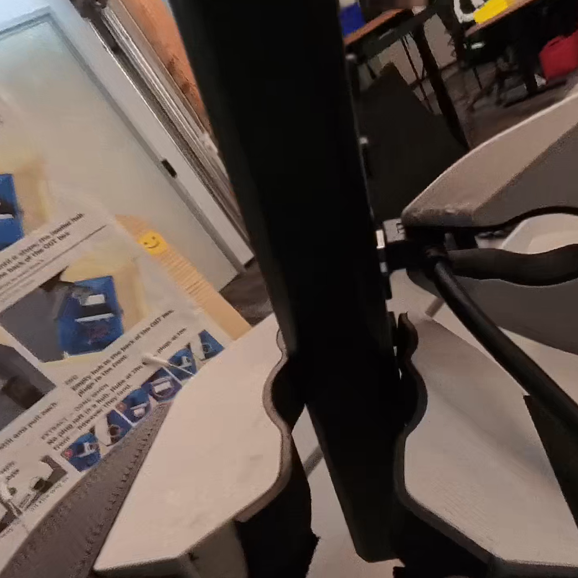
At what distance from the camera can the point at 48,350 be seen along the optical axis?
1.416ft

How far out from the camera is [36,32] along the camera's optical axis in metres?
3.897

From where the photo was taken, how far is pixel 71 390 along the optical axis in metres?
0.427

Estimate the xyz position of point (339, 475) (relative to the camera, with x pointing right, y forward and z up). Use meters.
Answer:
(0.014, 0.110, -0.049)

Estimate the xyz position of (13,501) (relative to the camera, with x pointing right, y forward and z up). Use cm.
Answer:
(-22.2, 38.4, -17.9)

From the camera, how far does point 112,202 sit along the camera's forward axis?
405.9cm

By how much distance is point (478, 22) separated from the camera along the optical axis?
389.6 centimetres

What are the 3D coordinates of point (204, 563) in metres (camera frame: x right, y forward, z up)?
(-0.012, 0.061, -0.040)

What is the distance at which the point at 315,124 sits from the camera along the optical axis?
73mm

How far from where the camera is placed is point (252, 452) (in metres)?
0.079

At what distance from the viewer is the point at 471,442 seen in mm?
75

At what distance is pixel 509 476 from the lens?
0.067m
